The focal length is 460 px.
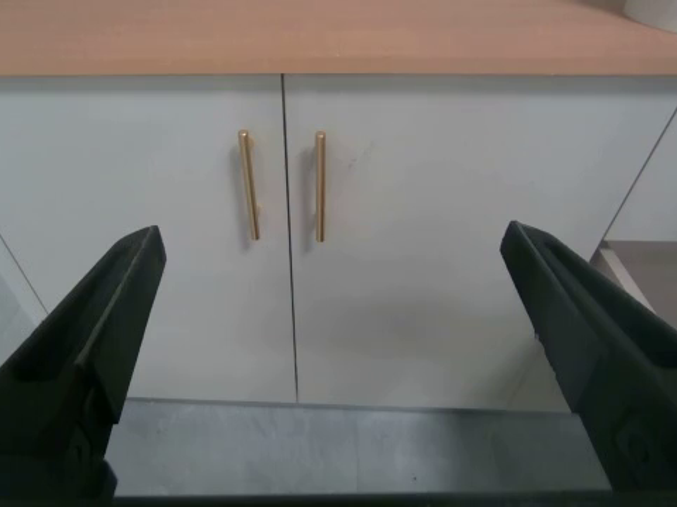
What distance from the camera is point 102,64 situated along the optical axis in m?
0.43

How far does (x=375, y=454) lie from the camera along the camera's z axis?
932mm

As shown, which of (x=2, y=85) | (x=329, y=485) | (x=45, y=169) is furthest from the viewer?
(x=329, y=485)

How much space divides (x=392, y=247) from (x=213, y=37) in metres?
0.33

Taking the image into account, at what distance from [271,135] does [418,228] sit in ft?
0.73

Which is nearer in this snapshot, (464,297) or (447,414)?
(464,297)

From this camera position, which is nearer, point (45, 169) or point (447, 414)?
point (45, 169)

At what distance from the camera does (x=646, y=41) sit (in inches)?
19.43

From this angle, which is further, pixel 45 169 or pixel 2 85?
pixel 45 169

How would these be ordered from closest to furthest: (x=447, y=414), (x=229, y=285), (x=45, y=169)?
1. (x=45, y=169)
2. (x=229, y=285)
3. (x=447, y=414)

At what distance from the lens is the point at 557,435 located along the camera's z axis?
0.98 metres

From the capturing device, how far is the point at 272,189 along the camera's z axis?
0.55 meters

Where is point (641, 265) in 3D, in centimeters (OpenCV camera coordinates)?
(43.5, 1.8, 70.1)

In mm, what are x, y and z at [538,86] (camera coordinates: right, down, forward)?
(196, -166, 475)

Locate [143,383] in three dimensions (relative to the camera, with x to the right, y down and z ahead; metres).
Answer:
(-0.369, 0.245, 0.834)

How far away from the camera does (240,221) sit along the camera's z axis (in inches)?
22.84

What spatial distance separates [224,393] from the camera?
33.98 inches

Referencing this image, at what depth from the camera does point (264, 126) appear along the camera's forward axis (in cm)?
49.1

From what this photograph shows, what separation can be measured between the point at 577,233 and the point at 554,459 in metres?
0.56

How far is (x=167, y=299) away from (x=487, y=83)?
20.18 inches

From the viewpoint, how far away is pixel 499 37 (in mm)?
494

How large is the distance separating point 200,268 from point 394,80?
1.174 feet

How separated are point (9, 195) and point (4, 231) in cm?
6.8
